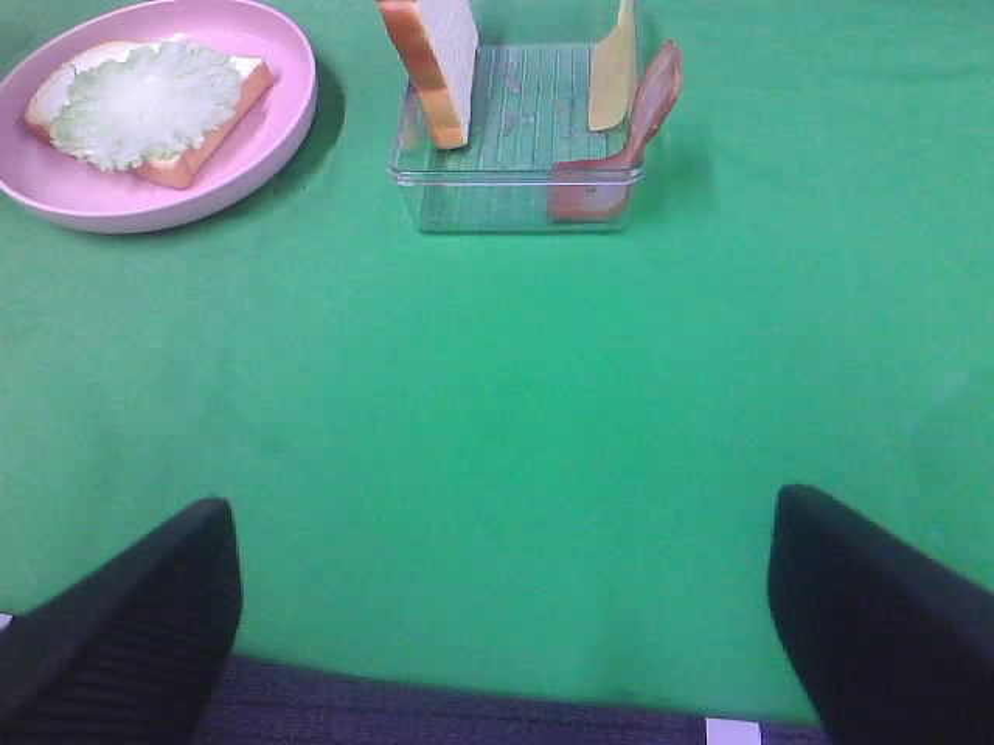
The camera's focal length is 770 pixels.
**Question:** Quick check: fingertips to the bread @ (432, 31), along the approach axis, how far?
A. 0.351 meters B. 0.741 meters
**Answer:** A.

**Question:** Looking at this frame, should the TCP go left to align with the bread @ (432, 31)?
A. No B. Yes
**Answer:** B.

